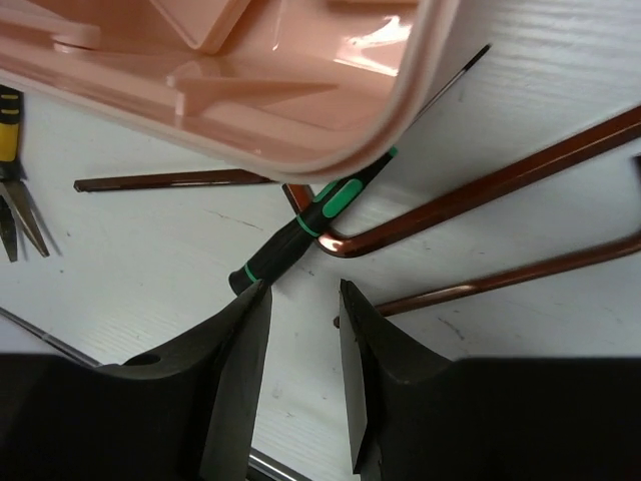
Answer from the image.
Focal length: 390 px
Cutting the photo along a vertical line between the brown hex key seen at 622,129 and the yellow-handled pliers seen at 14,202, which half, right or left, would the yellow-handled pliers seen at 14,202 end up in?
A. right
B. left
B
From this camera angle, which side of the brown hex key seen at 622,129 should you search to find the yellow-handled pliers seen at 14,202: left or right?
A. right
B. left
B
Discarding the one that sits higher in the picture, which of the brown hex key seen at 622,129 or the yellow-handled pliers seen at 14,202 is kept?
A. the brown hex key
B. the yellow-handled pliers
B
